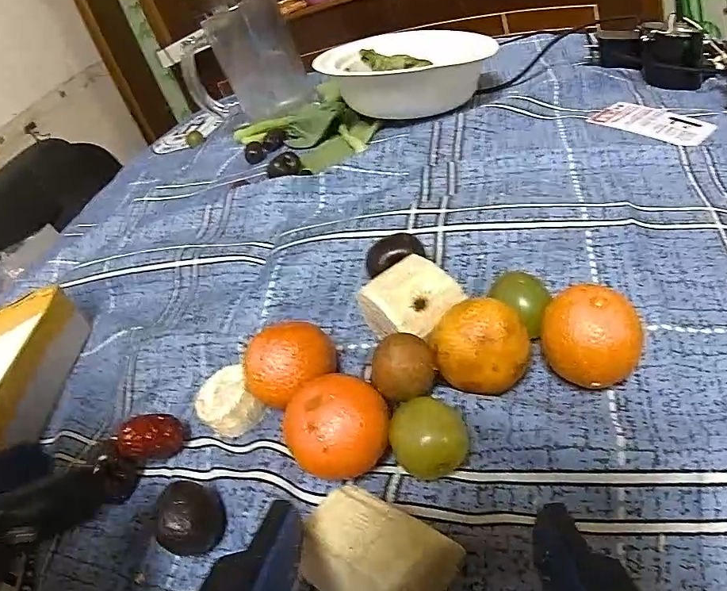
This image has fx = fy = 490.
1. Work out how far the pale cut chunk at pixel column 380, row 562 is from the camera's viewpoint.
10.3 cm
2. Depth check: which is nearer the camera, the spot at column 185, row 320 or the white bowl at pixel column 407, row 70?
the spot at column 185, row 320
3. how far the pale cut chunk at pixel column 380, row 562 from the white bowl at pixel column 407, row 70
31.4 cm
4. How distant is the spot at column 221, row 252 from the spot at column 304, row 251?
6.7 cm
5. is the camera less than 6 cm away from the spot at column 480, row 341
no
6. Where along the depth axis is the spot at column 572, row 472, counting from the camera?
12.7 cm
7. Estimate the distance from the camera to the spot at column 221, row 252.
29.8 cm
